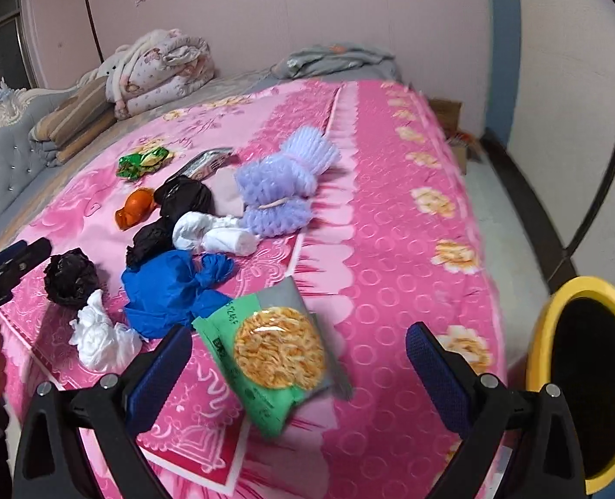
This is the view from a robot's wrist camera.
the surface at (168, 320) observed depth = 16 centimeters
blue bag (x, y) = (169, 288)
white wad (x, y) = (100, 338)
green snack packet pixel = (275, 351)
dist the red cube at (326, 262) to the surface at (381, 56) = Not in view
3D dist the cardboard box at (451, 114) to the surface at (224, 352) = 153 centimeters
the surface at (367, 77) distance to camera = 87 centimeters
